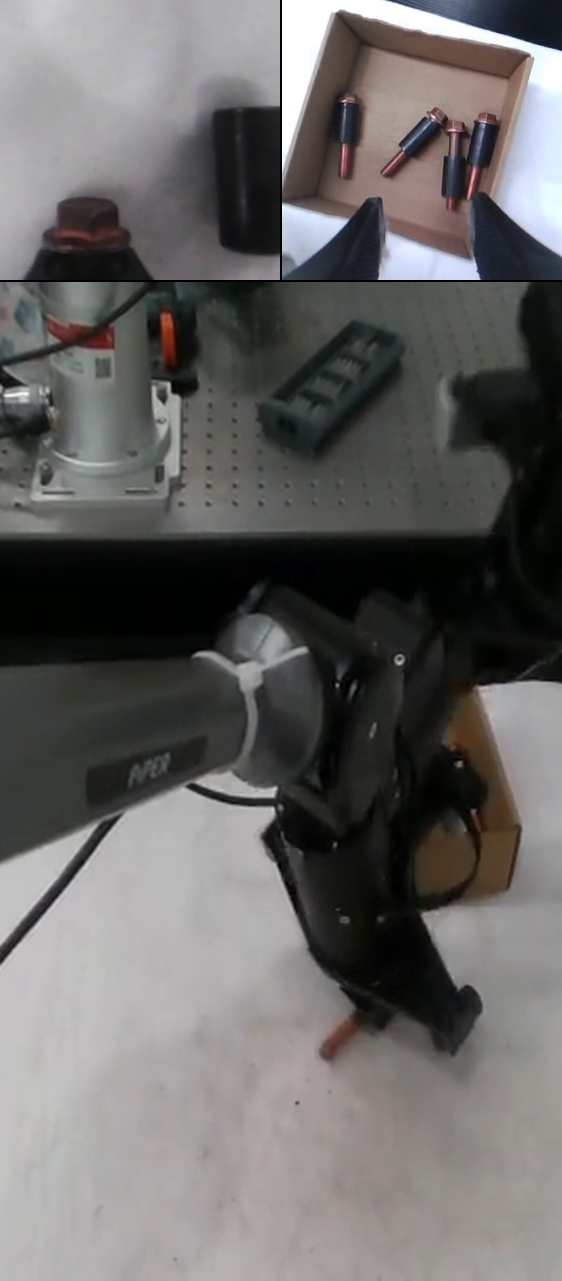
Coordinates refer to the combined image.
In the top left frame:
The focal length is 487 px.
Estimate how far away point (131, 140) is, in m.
0.134
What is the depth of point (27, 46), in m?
0.132
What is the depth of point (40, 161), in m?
0.135
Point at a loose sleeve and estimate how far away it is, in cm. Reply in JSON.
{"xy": [255, 178], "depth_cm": 11.9}
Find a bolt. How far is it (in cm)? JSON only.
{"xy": [87, 224], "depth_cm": 10.8}
